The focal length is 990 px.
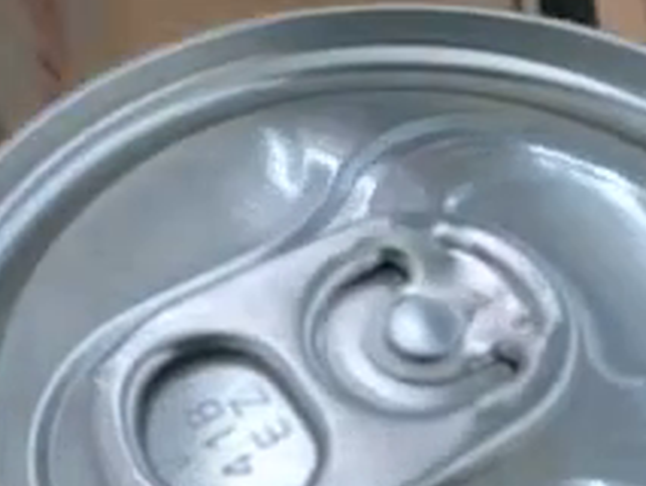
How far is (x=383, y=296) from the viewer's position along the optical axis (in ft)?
0.233

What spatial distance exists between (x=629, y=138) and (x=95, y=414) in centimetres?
4.8

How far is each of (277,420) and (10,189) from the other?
2.8cm

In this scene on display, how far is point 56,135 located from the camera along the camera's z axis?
3.05 inches

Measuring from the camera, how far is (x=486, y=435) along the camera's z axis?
0.065 meters

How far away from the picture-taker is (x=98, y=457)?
0.063 metres

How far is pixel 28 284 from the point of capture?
2.81 inches

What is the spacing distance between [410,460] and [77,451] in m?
0.022

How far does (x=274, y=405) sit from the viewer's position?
6.6 centimetres

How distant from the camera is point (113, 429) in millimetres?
63

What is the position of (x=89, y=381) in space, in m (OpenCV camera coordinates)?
(-0.016, 0.010, 0.067)

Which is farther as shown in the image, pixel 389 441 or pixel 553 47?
pixel 553 47

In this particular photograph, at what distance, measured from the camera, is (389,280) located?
0.236 feet

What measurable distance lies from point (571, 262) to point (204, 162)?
0.096ft

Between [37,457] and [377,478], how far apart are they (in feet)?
0.074

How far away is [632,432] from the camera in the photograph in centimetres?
6.6

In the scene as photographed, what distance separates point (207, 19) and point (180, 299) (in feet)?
0.538

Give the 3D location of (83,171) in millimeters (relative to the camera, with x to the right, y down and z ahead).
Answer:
(-19, -6, 77)

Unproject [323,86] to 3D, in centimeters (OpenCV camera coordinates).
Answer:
(0.0, -1.3, 8.4)
